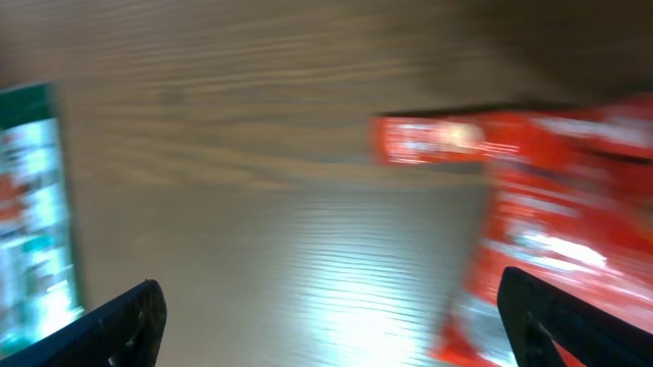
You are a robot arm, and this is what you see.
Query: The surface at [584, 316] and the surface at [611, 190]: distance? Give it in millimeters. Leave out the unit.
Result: 131
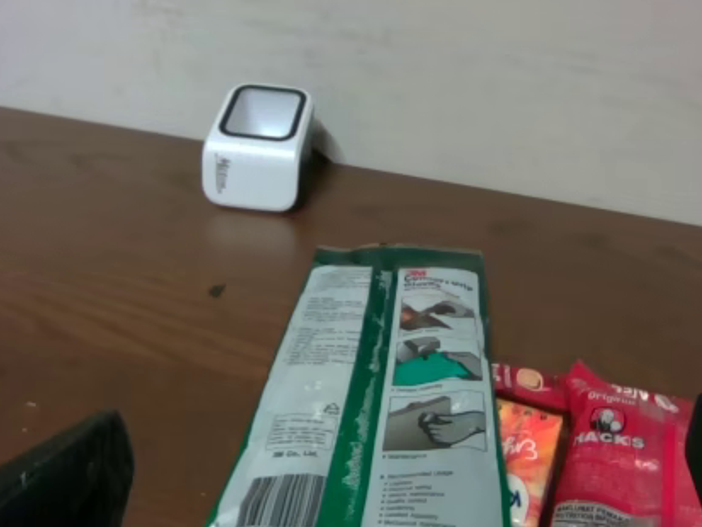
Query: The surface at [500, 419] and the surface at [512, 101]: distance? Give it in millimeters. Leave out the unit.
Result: 379
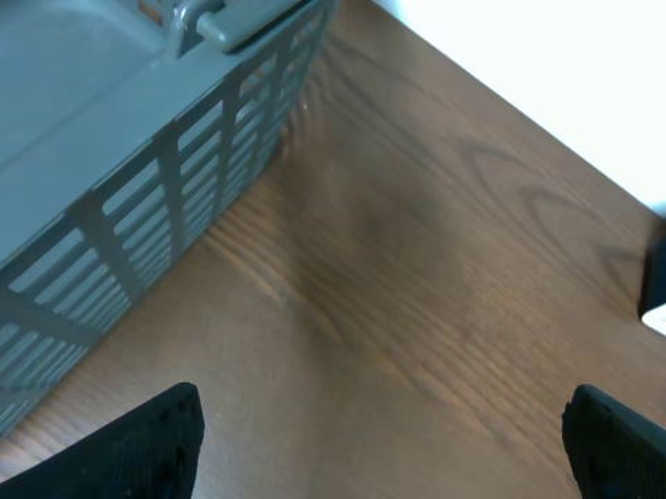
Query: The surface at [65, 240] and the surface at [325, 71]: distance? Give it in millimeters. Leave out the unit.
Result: 372
